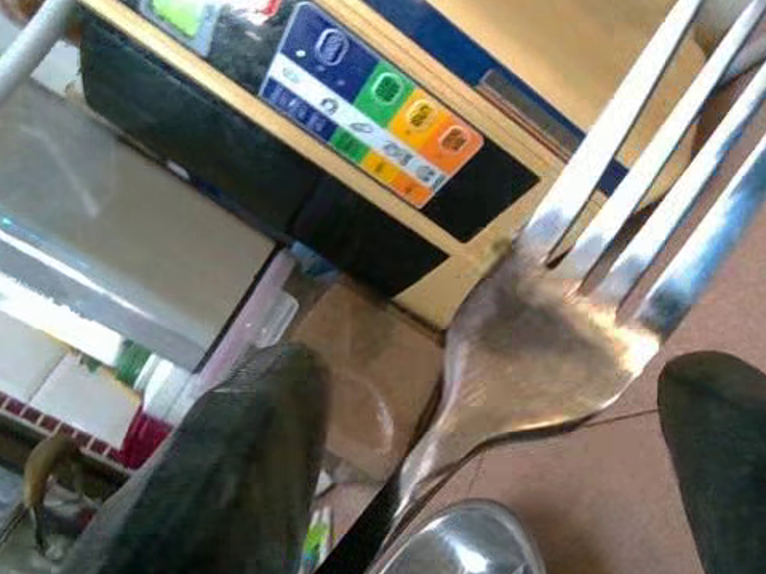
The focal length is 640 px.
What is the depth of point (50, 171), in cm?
39.7
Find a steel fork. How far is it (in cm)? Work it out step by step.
Pixel: (544, 354)
Edges: (492, 270), (637, 373)
Size in the image = sqrt((637 - 492)**2 + (373 - 270)**2) = 178 px
Actual size ~ 3.1 cm
Depth = focal length * actual size / size in the image = 640 * 3.1 / 178 = 11.1 cm
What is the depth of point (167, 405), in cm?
51.4
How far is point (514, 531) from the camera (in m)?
0.238
